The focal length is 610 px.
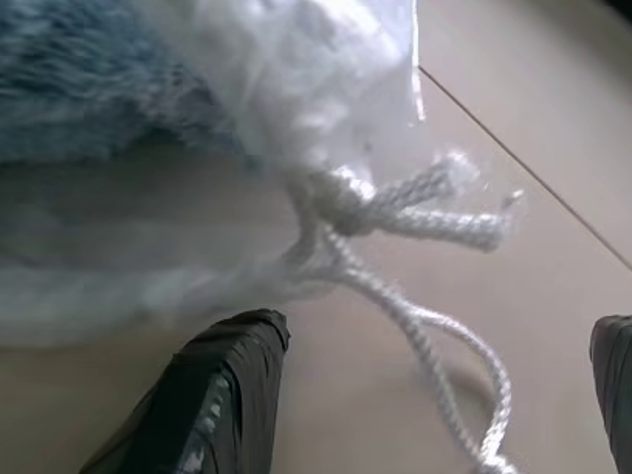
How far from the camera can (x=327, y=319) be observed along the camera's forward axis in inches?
4.48

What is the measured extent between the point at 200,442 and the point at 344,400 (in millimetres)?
48

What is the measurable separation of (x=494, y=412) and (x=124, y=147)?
0.08 meters

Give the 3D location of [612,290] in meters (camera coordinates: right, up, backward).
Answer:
(0.080, -0.014, -0.161)

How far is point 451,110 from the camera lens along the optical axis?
0.19 m

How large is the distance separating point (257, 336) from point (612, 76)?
0.705ft

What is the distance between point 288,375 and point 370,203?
36mm

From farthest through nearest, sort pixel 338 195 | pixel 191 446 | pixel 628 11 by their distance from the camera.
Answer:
1. pixel 628 11
2. pixel 338 195
3. pixel 191 446

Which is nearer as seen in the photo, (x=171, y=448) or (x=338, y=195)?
(x=171, y=448)

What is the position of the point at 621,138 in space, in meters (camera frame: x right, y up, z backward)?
(0.109, 0.035, -0.215)

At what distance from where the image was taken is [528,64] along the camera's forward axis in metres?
0.23

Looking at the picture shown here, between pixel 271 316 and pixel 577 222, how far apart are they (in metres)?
0.12

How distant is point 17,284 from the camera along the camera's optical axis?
0.10 meters

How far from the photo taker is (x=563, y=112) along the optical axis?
21.2 cm

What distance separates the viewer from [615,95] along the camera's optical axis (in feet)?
0.77

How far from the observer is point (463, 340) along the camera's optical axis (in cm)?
12.1

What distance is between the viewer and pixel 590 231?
0.17m

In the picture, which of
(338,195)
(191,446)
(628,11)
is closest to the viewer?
(191,446)

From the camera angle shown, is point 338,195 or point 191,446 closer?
point 191,446

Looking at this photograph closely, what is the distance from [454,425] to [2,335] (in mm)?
75

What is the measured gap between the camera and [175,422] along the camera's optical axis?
65mm

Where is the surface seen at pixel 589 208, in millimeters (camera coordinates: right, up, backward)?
(83, 9, -182)
